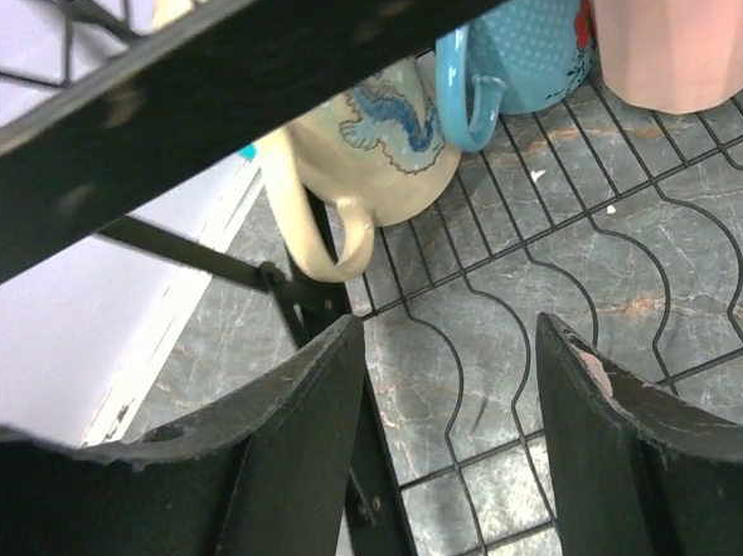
(1) After turning the image 90 degrees counterclockwise, is the cream mug at (360, 149) above or below the light blue cup at (516, 54)?
Solution: below
(2) If the cream mug at (360, 149) had been mistakenly moved to exactly where the light blue cup at (516, 54) is, which way would it need to go back in the image, right or left?
Solution: left
